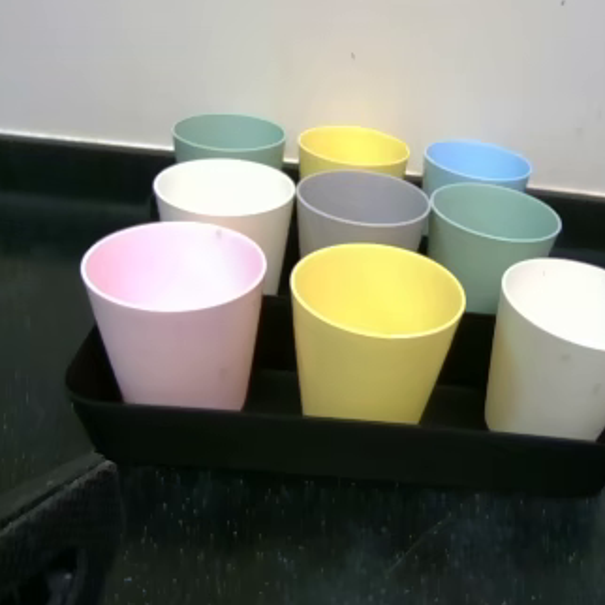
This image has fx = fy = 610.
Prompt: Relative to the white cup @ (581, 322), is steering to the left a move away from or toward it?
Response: Away from.

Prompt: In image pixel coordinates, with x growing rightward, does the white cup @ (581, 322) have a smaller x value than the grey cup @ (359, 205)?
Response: No.

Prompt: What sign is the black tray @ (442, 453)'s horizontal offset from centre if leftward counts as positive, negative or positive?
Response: Negative.

